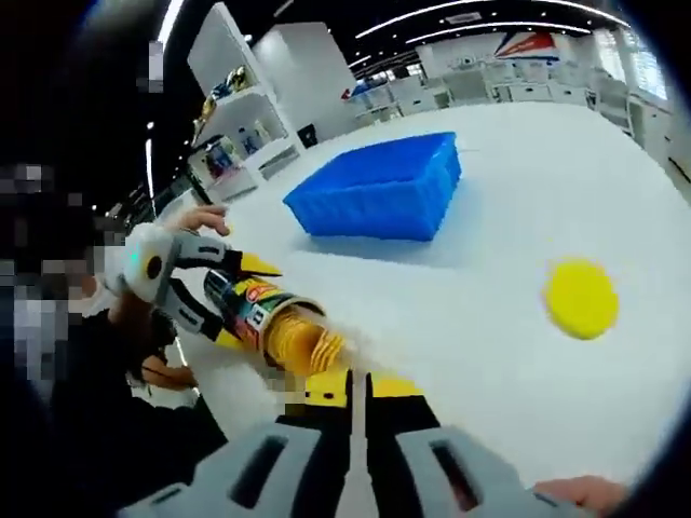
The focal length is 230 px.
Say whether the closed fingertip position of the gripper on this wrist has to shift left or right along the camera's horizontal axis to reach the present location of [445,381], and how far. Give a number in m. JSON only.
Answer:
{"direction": "right", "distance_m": 0.050}

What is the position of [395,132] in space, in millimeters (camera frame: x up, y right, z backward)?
(447, 134, -704)

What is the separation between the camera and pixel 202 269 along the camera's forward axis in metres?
0.536

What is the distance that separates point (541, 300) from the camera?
0.135 m

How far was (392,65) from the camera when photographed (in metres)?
4.003

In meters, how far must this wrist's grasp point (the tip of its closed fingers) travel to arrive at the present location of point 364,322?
0.075

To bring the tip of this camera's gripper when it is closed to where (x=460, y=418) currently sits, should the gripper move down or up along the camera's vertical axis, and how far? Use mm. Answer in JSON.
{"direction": "down", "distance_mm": 48}

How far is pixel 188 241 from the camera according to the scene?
8.07 inches

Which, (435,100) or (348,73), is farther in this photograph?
(348,73)

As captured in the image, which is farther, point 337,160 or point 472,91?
point 472,91

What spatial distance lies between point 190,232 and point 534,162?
1.652 ft

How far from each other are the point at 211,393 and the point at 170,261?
168 millimetres

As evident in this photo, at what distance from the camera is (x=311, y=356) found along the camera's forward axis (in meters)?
0.137

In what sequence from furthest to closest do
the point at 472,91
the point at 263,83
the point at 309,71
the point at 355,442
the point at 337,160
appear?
the point at 309,71 → the point at 472,91 → the point at 263,83 → the point at 337,160 → the point at 355,442

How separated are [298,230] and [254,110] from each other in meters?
1.159

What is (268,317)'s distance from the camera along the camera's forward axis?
150 millimetres

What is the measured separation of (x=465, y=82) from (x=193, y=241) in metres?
2.371

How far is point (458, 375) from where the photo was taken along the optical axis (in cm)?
13.2

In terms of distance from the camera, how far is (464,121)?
543mm

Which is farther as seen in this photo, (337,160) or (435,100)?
(435,100)

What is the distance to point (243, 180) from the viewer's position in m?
1.080

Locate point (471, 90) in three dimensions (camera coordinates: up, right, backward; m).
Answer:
(1.592, 1.068, -1.495)

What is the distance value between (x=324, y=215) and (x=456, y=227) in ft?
0.559

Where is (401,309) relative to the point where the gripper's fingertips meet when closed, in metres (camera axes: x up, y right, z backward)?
(0.011, 0.027, -0.068)

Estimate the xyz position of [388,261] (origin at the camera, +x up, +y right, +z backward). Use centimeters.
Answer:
(-0.3, 3.3, -24.7)

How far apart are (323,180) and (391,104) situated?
2387mm

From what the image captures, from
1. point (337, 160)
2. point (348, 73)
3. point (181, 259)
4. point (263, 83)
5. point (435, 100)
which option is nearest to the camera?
point (181, 259)
